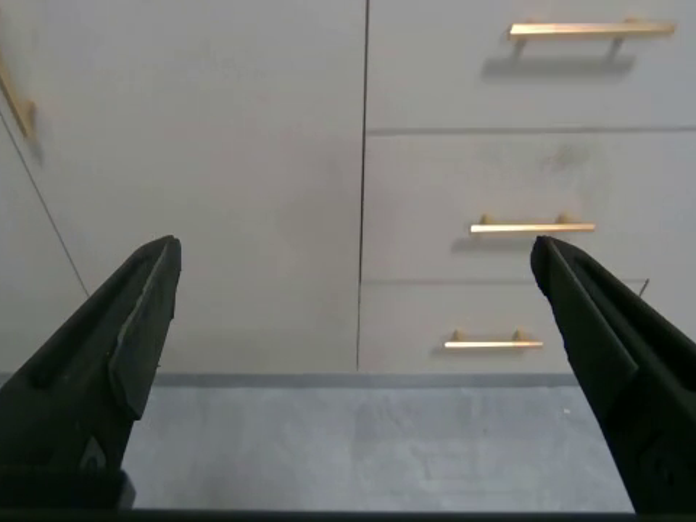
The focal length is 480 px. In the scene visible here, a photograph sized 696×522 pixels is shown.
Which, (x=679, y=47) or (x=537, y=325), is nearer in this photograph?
(x=679, y=47)

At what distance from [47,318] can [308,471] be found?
469 millimetres

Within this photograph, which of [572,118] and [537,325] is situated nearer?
[572,118]

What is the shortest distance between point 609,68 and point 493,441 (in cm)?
57.6

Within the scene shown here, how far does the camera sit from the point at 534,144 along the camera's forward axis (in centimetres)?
50.5

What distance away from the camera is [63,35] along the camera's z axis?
0.420 metres

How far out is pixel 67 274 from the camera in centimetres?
62.9

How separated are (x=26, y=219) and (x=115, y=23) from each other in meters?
0.290

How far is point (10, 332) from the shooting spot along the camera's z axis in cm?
71.0

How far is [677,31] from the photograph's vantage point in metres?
0.439

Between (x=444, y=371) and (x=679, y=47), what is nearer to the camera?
(x=679, y=47)

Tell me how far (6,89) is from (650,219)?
2.349 feet

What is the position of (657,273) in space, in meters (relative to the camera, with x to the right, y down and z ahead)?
(0.407, 0.016, 0.636)

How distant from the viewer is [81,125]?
1.569 feet

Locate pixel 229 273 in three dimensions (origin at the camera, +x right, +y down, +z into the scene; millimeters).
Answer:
(-155, 16, 614)

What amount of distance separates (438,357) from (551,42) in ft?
1.493

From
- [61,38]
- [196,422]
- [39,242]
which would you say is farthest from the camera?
[196,422]

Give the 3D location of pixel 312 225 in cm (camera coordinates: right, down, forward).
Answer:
(-4.2, -4.2, 56.3)

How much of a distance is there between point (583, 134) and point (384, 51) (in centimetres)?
22.9

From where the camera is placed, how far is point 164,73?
1.459 ft

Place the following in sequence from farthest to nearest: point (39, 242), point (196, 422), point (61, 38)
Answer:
point (196, 422) → point (39, 242) → point (61, 38)

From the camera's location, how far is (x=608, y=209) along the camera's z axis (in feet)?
1.849

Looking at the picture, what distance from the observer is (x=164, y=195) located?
21.08 inches
